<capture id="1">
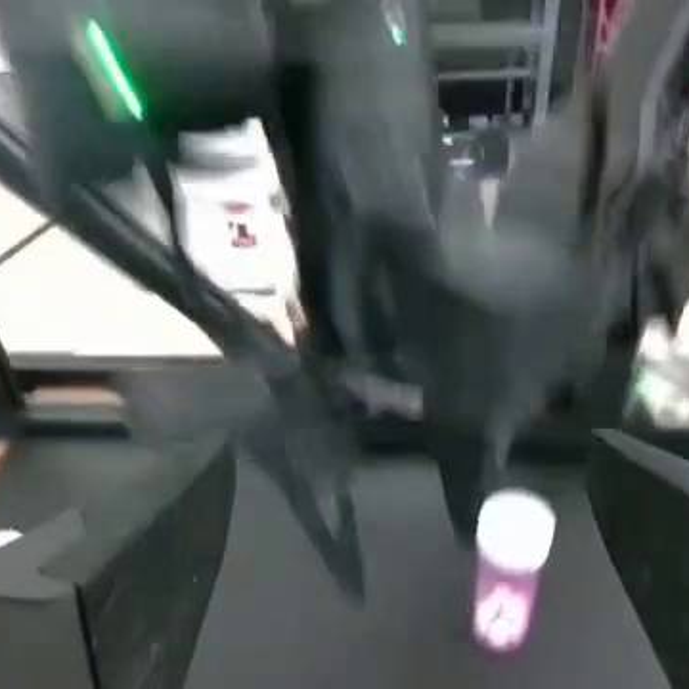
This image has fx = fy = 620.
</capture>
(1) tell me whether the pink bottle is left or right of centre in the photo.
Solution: right
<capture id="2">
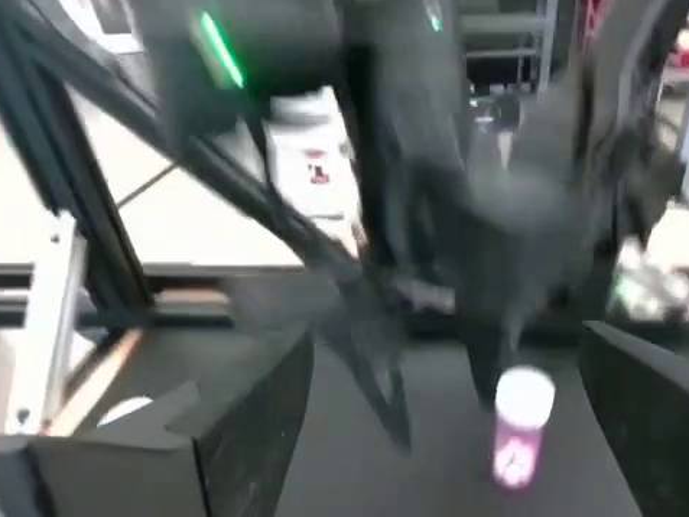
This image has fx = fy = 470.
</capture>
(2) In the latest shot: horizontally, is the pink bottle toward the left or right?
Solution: right
